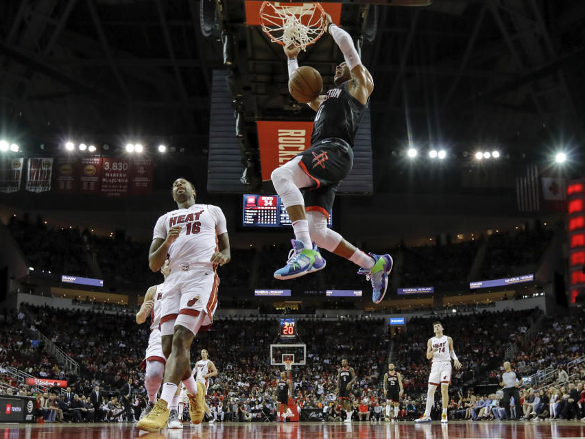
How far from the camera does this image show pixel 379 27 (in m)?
26.5

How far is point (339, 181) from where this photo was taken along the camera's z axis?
232 inches

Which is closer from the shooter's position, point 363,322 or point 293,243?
point 293,243

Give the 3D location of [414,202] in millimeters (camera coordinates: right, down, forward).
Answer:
(9346, -1338, 47068)

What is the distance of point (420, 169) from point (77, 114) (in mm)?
23188

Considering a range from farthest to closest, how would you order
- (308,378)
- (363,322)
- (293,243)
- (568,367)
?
(363,322) > (308,378) > (568,367) > (293,243)

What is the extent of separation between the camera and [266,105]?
1521cm

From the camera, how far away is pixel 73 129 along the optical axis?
37944 mm

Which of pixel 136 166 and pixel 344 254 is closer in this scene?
pixel 344 254

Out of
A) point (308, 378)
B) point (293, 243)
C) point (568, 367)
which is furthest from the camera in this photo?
point (308, 378)

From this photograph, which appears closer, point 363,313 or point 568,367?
point 568,367

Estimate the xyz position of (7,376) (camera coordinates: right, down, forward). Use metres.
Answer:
(-12.55, 6.91, 27.16)

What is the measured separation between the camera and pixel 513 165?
36.5m

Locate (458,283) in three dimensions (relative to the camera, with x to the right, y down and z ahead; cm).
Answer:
(1231, 476, 4559)

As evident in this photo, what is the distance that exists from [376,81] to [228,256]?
2849cm

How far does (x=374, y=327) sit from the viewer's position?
4505 centimetres

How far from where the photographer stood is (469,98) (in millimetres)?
32068

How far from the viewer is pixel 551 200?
118ft

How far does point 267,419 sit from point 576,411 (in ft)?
44.1

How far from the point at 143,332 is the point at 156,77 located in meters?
16.8

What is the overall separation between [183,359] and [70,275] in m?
39.3

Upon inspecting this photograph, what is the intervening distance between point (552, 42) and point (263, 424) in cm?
1980

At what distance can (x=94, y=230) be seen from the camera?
4798 centimetres
